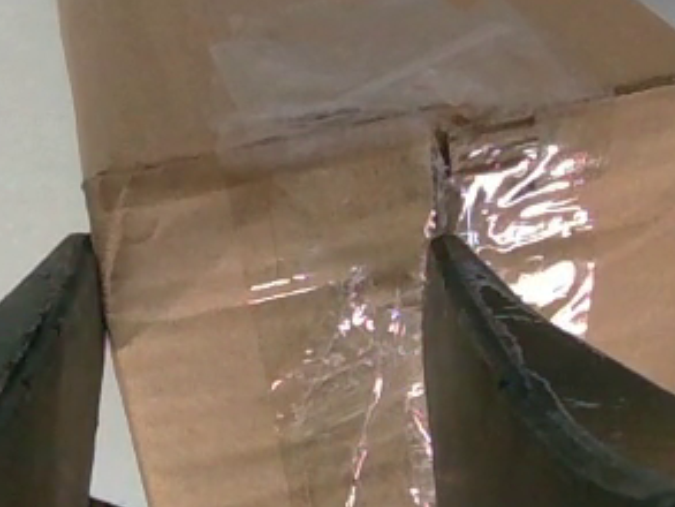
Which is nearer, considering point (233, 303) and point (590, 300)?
point (233, 303)

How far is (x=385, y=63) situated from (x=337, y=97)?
0.013 meters

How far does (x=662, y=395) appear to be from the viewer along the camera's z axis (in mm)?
91

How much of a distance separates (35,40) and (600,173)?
0.486ft

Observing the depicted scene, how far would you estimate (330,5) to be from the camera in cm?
16.9

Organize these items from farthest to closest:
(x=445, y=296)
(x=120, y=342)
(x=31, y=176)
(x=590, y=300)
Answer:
(x=31, y=176)
(x=590, y=300)
(x=120, y=342)
(x=445, y=296)

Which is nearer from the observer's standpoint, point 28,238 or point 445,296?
point 445,296

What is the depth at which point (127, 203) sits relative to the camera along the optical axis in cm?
13.1

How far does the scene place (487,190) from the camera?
14.6 cm

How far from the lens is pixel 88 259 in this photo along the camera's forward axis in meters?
0.131

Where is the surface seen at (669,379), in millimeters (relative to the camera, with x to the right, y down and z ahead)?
(59, 22, 184)

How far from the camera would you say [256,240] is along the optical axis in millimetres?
140

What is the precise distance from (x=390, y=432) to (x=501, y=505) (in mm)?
75

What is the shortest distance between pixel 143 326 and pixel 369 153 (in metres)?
0.041

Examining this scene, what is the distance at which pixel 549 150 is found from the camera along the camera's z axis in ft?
0.476

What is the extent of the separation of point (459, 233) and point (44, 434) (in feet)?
0.238

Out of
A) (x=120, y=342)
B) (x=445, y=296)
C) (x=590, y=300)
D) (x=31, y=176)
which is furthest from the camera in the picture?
(x=31, y=176)

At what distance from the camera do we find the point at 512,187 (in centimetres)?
14.7

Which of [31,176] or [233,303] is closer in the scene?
[233,303]

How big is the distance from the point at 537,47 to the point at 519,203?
2.6 cm

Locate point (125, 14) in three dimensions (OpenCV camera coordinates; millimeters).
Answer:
(-37, -42, 169)

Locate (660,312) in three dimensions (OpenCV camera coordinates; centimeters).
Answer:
(5.4, 0.9, 17.2)

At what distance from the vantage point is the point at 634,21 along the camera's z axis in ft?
0.527
